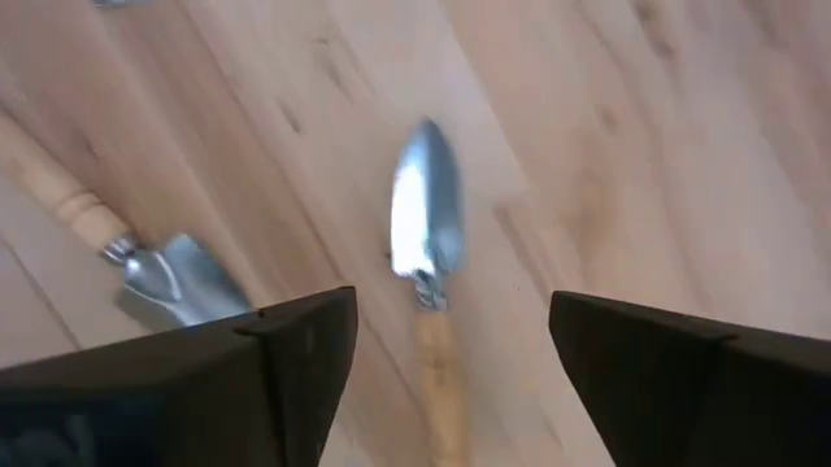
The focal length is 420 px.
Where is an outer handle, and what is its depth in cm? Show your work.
Position in the image: (443, 384)
Edges: (424, 391), (463, 386)
Apparent span = √((463 - 424)² + (391 - 386)²) = 39 px
Actual span ≈ 1.9 cm
Depth = focal length · actual span / apparent span = 420 · 1.9 / 39 = 20.5 cm
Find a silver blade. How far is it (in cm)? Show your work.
Position in the image: (425, 225)
Edges: (427, 121), (427, 286)
Apparent span = 286 - 121 = 165 px
Actual span ≈ 7.4 cm
Depth = focal length · actual span / apparent span = 420 · 7.4 / 165 = 18.8 cm
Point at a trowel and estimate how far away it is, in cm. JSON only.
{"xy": [179, 292], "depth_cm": 18.8}
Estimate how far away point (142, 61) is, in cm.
17.7
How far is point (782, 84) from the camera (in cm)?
19.1
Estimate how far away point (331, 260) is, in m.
0.192
